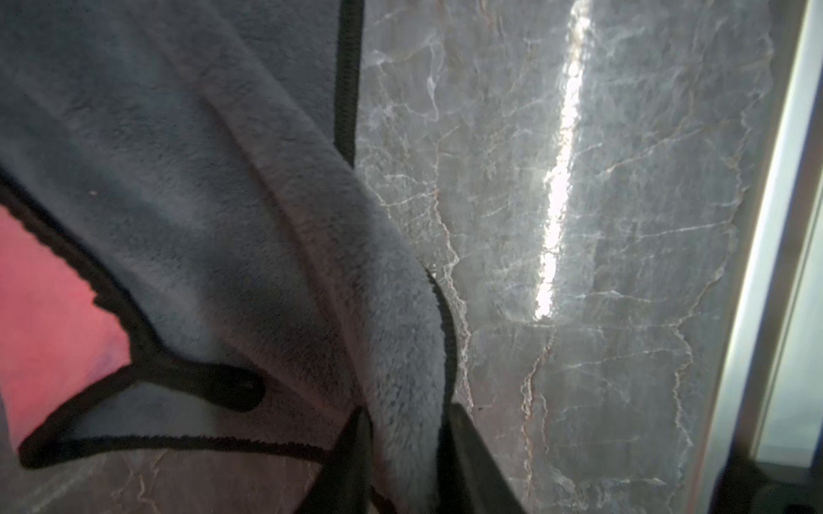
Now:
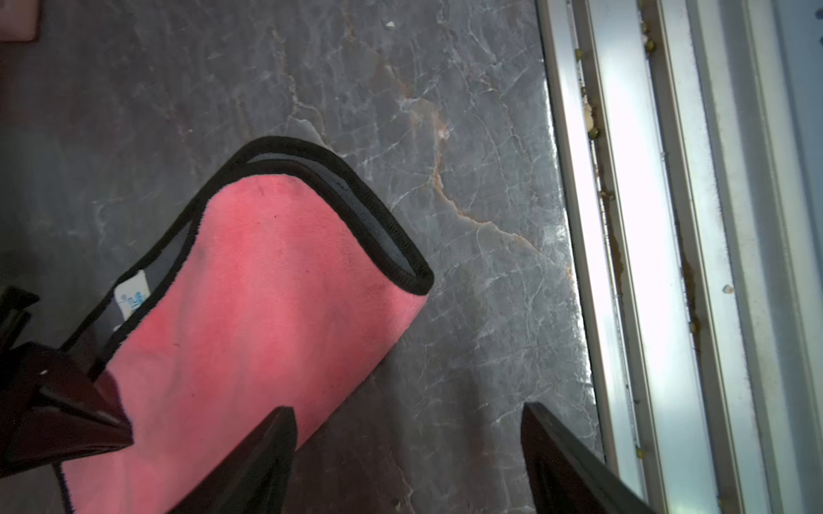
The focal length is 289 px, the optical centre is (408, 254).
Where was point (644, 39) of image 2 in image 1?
out of view
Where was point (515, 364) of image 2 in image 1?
[660, 88]
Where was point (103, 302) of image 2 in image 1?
out of view
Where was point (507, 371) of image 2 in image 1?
[645, 98]
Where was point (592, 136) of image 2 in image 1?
out of view
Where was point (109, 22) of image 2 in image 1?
out of view
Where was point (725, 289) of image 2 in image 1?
out of view
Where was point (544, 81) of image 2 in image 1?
out of view
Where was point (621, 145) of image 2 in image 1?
out of view
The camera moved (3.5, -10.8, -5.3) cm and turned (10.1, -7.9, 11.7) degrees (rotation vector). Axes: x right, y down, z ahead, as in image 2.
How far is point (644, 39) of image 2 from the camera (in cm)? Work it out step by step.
Match in image 1: out of view, so can't triangulate
Estimated depth ≈ 13.9 cm
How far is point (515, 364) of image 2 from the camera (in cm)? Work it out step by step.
Match in image 1: (660, 88)
Lens distortion: small, but non-square pixels can throw off triangulation
Estimated depth ≈ 15.0 cm
